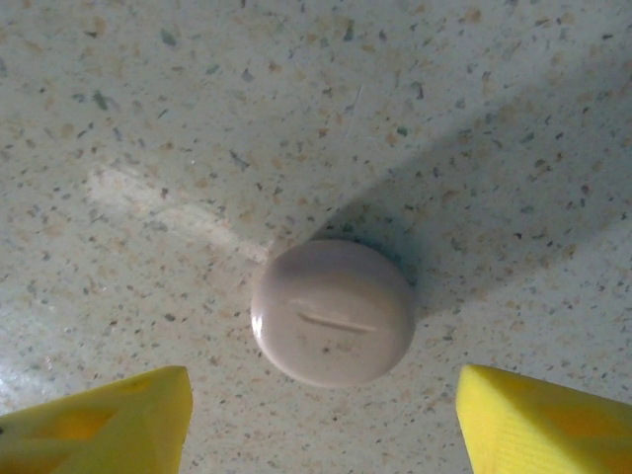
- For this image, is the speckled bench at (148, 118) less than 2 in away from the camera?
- no
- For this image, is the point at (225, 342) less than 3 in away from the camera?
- no
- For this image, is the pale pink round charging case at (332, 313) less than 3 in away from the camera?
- no
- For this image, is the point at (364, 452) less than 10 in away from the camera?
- yes
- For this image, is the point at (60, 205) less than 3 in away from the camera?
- no
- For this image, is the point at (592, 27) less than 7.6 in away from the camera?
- yes
